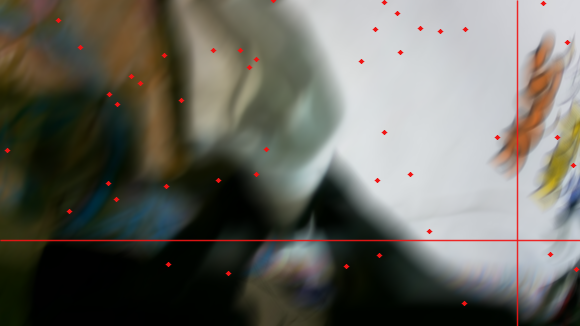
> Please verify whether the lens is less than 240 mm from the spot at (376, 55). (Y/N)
Y.
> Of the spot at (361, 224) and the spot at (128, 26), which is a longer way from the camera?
The spot at (128, 26).
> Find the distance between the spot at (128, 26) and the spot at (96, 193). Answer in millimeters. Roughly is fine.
67 mm.
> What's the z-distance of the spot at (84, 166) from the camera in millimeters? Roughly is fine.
96 mm.
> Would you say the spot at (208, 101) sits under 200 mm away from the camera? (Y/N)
Y.
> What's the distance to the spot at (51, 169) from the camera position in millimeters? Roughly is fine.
92 mm.
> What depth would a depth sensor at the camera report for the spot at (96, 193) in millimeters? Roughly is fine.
100 mm.
